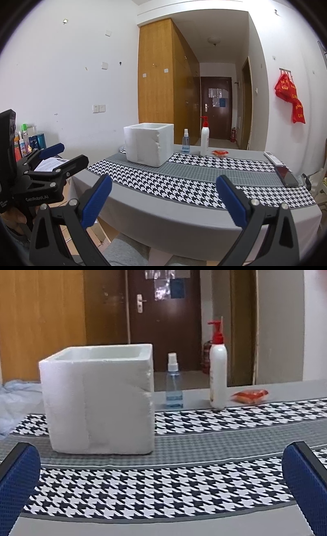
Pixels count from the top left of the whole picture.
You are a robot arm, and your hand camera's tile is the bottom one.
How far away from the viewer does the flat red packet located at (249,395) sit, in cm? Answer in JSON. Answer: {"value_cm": 68.8}
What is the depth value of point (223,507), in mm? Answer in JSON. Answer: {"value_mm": 346}
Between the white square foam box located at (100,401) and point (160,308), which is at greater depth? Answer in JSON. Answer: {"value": "point (160,308)"}
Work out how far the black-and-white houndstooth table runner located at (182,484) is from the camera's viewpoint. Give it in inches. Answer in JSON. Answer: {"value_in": 15.9}
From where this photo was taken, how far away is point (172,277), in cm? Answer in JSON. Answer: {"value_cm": 383.8}
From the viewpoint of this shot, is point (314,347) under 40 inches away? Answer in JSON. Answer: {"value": false}
